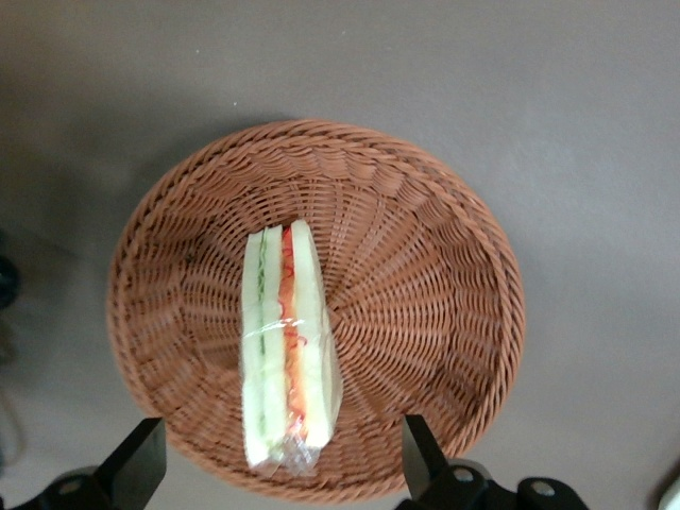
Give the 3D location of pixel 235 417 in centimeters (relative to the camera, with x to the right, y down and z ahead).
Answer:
(-9.0, 13.1, 34.4)

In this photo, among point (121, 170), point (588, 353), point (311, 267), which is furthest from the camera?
point (588, 353)

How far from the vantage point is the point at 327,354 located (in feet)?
0.849

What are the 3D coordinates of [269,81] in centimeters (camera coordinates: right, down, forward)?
(-5.3, -12.9, 29.5)

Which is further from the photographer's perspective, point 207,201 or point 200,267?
point 200,267

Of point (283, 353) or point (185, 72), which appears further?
point (185, 72)

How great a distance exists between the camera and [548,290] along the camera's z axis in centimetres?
33.1

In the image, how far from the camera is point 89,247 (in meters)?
0.331

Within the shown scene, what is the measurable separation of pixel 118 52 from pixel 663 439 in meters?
0.545

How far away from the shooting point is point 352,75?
29.3cm

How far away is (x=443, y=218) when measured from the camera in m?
0.283

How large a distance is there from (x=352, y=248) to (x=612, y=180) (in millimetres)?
202

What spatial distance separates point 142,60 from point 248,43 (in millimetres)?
77

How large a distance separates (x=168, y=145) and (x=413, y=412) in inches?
11.28

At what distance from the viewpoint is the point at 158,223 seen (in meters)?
0.275

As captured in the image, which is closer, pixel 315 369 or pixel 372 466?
pixel 315 369

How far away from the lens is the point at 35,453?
38.8cm

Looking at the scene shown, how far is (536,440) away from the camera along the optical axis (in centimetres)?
36.9

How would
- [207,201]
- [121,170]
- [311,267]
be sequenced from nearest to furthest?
[311,267] < [207,201] < [121,170]

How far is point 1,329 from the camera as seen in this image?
353 mm

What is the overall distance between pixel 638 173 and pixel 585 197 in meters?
0.040

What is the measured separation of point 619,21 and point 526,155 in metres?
0.102

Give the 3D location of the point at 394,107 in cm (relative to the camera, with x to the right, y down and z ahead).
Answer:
(3.7, -11.0, 29.7)
